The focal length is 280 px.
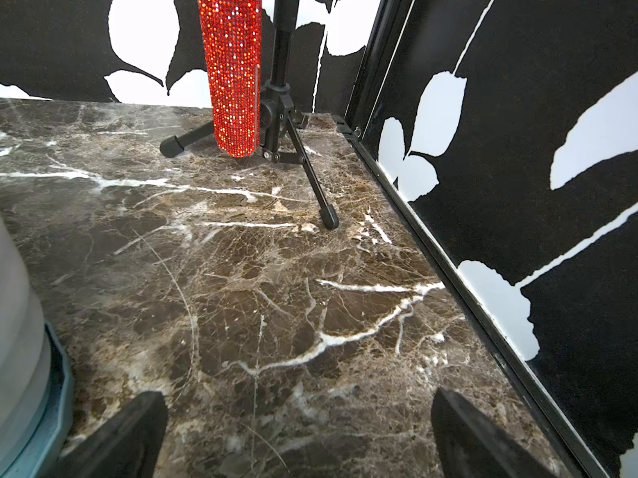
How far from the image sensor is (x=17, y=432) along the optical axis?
99mm

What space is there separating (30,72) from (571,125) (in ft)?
1.792

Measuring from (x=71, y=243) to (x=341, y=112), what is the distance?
417mm

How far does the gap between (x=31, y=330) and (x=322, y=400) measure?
0.480 feet

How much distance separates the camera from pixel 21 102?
0.274 meters

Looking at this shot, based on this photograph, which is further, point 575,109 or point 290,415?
point 575,109

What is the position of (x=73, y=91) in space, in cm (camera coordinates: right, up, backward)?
(-30.7, 17.2, -31.9)

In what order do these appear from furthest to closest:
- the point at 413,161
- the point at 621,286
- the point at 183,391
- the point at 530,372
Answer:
the point at 413,161
the point at 530,372
the point at 621,286
the point at 183,391

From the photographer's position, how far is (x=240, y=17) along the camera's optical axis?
16.1cm

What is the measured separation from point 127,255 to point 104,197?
67 millimetres

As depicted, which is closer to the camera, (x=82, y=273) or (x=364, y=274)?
(x=82, y=273)

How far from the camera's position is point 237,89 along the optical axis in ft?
0.634

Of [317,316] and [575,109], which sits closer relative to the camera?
[317,316]

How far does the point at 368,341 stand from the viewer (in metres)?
0.202

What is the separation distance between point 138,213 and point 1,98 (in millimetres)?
234

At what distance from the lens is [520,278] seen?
0.287 metres

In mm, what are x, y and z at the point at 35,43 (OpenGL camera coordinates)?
(-312, 200, -279)

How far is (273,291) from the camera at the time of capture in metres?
0.208

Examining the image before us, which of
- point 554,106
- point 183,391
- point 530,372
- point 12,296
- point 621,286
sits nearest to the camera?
point 12,296

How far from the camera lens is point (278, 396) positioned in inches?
6.41

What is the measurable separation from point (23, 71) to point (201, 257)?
32.5cm

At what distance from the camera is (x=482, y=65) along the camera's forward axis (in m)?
0.301

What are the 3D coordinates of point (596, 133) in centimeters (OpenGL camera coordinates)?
(20.8, 7.4, -22.9)
